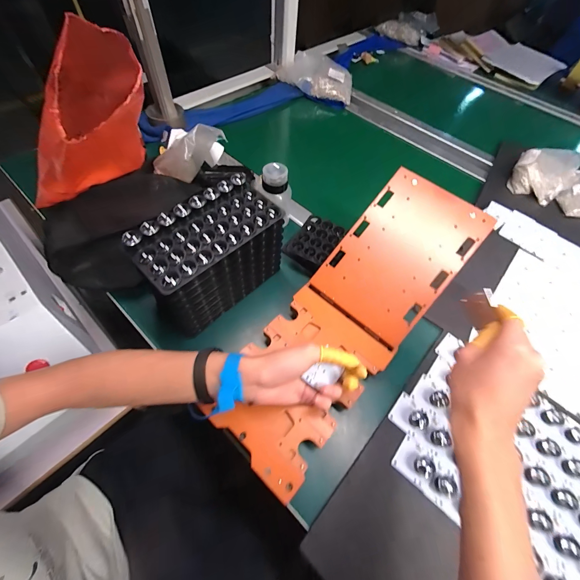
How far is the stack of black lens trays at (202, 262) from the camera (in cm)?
41.3
